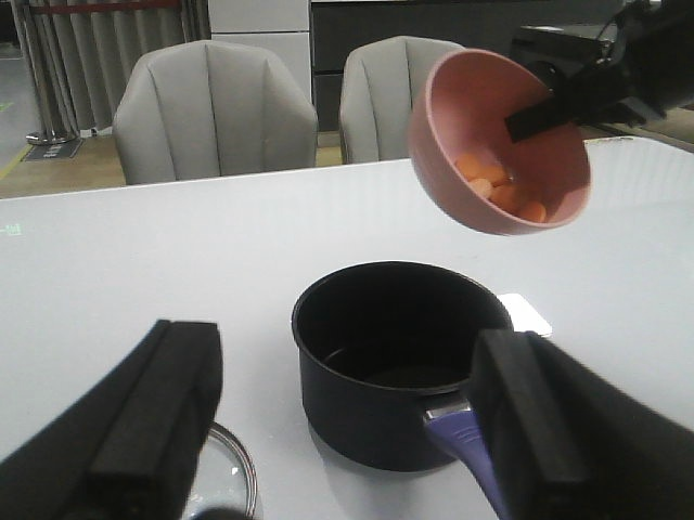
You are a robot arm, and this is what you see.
Query: depth from camera for the point at [382, 466]
Result: approximately 38.4 cm
Query: depth from camera for the point at [557, 386]
Result: approximately 9.0 cm
Query: depth from camera for the point at [208, 156]
Result: approximately 139.3 cm
